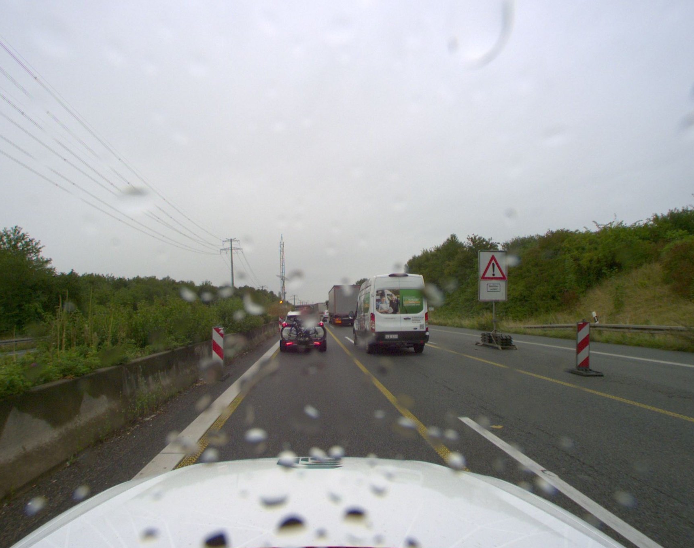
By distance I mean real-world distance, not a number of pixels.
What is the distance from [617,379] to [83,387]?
9.73 m

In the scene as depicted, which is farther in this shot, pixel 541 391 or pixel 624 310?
pixel 624 310

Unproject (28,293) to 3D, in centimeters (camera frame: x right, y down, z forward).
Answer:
(-2755, 159, 3098)

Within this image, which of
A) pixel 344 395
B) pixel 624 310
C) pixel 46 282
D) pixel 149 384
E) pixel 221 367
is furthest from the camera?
pixel 46 282

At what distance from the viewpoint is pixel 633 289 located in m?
25.8

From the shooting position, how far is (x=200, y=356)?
8.94m

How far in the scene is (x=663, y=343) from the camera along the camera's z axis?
1499 cm

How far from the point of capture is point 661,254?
2765 centimetres

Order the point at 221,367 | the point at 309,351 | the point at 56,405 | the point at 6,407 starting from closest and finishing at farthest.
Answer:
1. the point at 6,407
2. the point at 56,405
3. the point at 221,367
4. the point at 309,351

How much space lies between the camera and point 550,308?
29982mm

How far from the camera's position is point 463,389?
757 cm

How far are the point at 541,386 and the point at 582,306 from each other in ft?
76.2

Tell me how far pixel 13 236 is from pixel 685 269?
146ft

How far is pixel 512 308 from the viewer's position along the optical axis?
33.6m

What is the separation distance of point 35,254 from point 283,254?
30657 mm

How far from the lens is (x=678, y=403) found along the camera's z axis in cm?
651

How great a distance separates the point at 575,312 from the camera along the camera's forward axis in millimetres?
27851

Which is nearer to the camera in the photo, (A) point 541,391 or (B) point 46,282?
(A) point 541,391

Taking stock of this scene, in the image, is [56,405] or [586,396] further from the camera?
[586,396]

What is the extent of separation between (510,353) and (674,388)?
593cm

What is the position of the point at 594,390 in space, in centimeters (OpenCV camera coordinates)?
(443, 212, 751)

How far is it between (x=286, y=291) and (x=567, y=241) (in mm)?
37398

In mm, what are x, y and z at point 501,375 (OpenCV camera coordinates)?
(3457, 2315, 9239)
